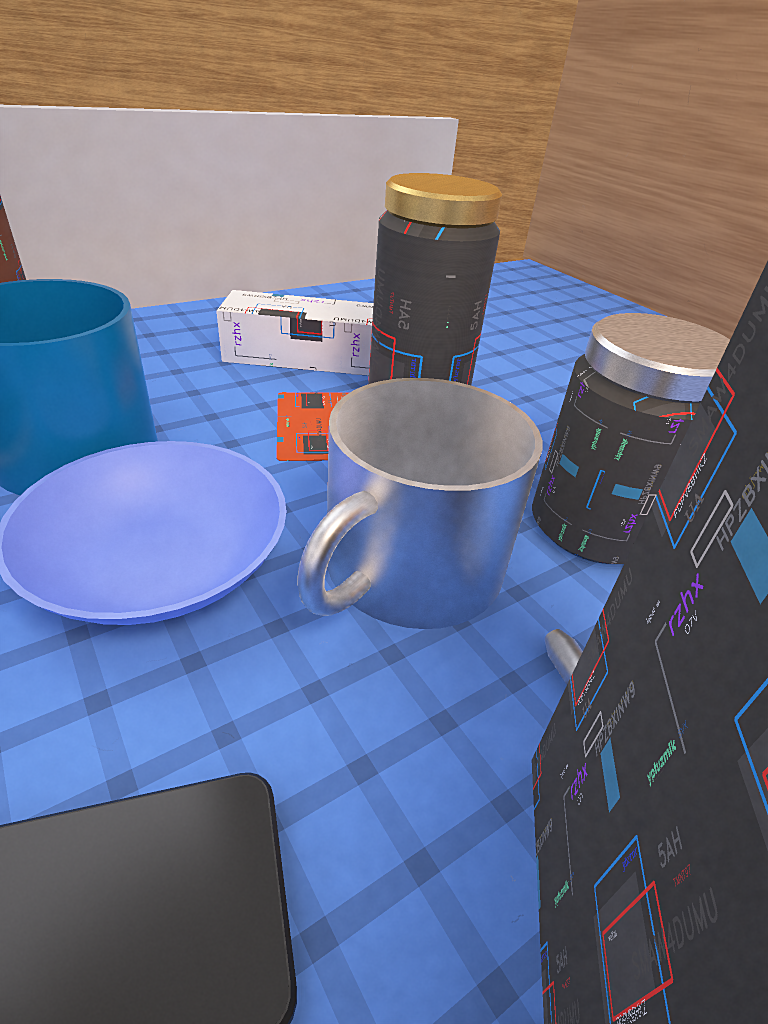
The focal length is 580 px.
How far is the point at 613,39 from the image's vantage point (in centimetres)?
57.0

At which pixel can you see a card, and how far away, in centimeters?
[304,425], 38.0 centimeters

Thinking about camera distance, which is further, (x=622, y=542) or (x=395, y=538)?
(x=622, y=542)

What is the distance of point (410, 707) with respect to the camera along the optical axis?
0.225 metres

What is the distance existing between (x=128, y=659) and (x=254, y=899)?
10.8cm

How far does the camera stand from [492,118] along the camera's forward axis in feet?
7.483

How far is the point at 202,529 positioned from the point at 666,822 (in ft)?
0.781

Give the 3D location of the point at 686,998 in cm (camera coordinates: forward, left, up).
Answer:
(9.1, -4.8, -7.7)

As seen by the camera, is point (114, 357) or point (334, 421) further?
point (114, 357)

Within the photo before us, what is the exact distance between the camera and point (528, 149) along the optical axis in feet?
7.660

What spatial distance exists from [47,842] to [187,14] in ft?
9.417

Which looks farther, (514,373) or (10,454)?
(514,373)

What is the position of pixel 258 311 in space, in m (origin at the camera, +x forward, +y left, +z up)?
(0.421, 0.092, 0.147)

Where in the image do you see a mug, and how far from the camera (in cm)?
(413,525), 21.9 cm

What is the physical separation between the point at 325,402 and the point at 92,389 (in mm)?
162

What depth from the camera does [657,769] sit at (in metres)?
0.112

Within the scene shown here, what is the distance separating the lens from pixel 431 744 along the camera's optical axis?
214mm

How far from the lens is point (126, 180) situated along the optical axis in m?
0.627

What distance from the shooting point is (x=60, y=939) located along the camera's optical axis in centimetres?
15.4
